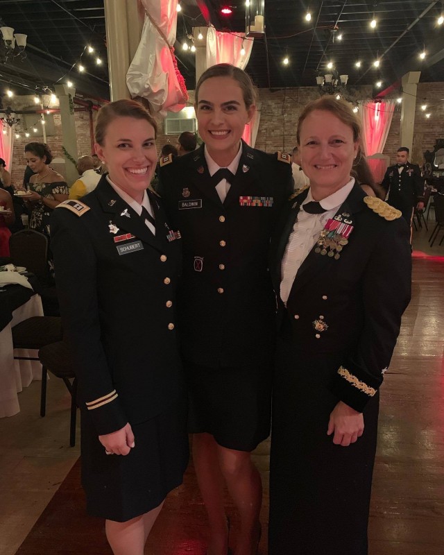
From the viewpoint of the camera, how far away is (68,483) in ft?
7.26

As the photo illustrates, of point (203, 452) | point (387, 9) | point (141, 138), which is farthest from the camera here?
point (387, 9)

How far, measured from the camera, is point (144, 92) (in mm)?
2424

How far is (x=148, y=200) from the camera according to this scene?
1421mm

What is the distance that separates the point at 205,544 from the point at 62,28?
8.93 metres

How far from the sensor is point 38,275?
382 centimetres

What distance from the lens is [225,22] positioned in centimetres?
665

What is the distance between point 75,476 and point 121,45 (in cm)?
234

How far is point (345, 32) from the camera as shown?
858cm

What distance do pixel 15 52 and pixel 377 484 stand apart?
798cm

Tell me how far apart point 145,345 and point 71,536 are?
115cm

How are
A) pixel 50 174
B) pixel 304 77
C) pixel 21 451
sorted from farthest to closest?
pixel 304 77 > pixel 50 174 > pixel 21 451

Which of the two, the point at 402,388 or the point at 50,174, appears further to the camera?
the point at 50,174

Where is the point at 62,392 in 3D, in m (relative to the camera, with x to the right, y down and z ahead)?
(-1.18, 0.85, 3.18)

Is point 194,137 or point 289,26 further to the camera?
point 289,26

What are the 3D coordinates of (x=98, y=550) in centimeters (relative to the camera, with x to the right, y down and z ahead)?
(-52, 115, 181)

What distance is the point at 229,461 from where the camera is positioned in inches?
63.6

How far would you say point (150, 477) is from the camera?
1398 millimetres

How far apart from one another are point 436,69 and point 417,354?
420 inches

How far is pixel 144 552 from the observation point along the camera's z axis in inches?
71.4

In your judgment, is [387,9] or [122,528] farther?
[387,9]

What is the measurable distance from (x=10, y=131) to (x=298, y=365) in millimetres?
15053

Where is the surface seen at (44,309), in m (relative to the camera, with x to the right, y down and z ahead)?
(-1.58, 0.28, 3.81)
